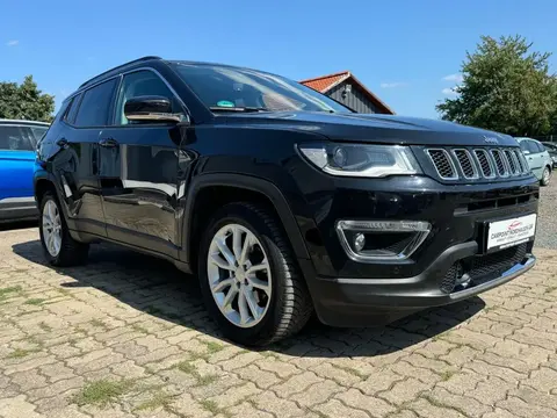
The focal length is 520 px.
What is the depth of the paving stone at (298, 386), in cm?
248.8
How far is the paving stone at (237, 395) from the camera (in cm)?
239.5
